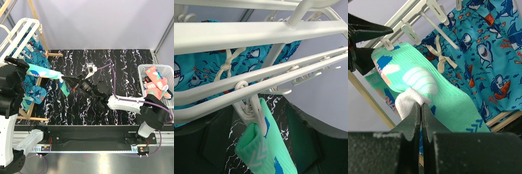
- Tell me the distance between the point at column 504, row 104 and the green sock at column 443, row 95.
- about 36.8 centimeters
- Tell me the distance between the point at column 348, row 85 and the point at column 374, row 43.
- about 30.9 centimeters
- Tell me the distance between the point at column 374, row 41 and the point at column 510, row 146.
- about 32.1 centimeters
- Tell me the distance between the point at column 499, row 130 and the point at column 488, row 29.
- about 32.9 centimeters
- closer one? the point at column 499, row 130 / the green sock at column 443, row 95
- the green sock at column 443, row 95
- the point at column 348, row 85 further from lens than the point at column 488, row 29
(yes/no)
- yes
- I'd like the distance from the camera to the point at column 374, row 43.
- about 30.2 centimeters
